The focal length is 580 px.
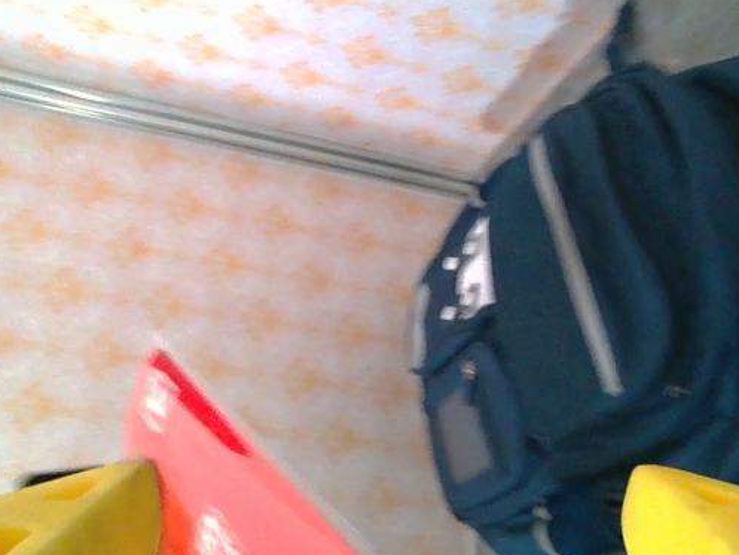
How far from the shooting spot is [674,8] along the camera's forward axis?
48.8 centimetres

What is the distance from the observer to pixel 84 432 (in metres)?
0.696

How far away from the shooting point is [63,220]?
75.7 centimetres

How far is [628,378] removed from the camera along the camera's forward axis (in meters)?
0.335

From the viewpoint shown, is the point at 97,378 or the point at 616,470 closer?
the point at 616,470

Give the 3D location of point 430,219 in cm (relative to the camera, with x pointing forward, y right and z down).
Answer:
(90.4, 9.6, -9.0)

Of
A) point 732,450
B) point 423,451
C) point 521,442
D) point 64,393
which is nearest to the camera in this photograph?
point 732,450

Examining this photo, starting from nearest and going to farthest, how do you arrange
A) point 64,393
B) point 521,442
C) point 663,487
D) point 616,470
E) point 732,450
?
point 663,487
point 732,450
point 616,470
point 521,442
point 64,393

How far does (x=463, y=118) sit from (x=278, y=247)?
0.310 metres

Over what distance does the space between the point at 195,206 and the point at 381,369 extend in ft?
1.126

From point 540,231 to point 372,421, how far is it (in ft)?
1.460

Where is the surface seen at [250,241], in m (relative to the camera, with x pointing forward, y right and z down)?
(0.818, -0.165, -0.050)

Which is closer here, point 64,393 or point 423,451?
point 64,393

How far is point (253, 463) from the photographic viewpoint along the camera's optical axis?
0.514ft

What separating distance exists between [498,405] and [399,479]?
0.351 m

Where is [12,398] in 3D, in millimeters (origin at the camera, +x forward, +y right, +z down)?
(686, -414, 140)

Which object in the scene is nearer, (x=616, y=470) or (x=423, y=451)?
(x=616, y=470)

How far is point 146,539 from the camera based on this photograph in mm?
91

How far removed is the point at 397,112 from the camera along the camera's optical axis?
0.781m

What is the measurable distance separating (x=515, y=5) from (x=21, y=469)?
0.737 m

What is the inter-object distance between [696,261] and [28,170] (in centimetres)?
77.7

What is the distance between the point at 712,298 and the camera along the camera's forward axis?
1.010 ft

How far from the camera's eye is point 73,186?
2.535 ft
